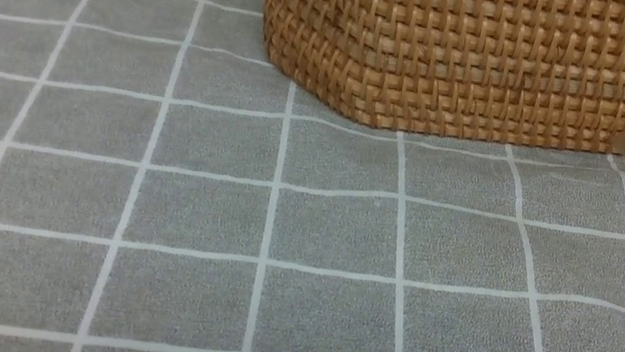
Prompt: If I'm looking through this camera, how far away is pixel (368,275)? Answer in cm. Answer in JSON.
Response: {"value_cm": 27.2}

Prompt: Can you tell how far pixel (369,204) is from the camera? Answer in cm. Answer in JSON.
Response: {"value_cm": 29.9}

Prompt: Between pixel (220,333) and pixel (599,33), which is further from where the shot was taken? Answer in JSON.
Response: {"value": "pixel (599,33)"}

